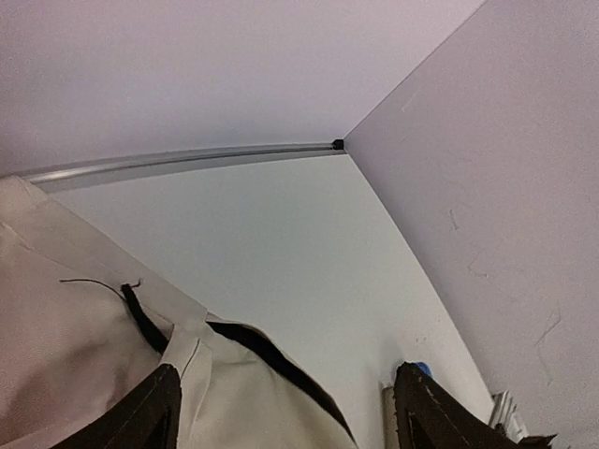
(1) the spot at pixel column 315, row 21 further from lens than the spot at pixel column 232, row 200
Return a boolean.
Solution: False
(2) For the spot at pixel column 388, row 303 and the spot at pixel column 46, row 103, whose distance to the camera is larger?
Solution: The spot at pixel column 388, row 303.
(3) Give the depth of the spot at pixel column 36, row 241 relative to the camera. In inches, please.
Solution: ~10.3 inches.
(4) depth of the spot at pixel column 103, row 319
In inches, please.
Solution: ~10.5 inches.
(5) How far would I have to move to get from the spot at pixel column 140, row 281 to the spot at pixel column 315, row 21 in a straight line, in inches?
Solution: ~15.1 inches.
